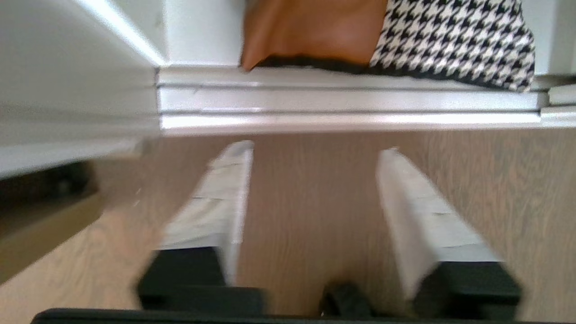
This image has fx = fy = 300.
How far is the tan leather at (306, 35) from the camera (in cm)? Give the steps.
Real size ≈ 18.5 cm
Opposite edges: (244, 35), (379, 35)
Size in pixels = 379 − 244 = 135 px
Depth = focal length × real size ÷ size in pixels = 300 × 18.5 ÷ 135 = 41.1 cm
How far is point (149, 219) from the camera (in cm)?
54.0
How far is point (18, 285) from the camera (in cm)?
50.3
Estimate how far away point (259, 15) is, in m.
0.369
